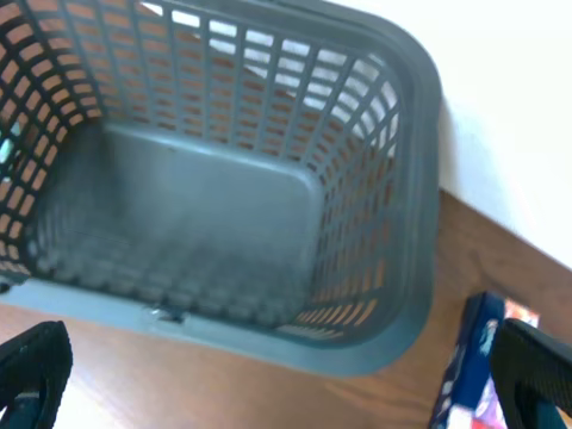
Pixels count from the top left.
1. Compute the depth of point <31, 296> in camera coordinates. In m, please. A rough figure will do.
0.23
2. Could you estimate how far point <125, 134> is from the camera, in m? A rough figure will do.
0.53
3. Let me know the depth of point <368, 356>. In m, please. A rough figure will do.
0.24
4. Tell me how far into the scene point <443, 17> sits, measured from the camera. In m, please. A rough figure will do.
0.41
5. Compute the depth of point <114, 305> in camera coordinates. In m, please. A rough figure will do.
0.23
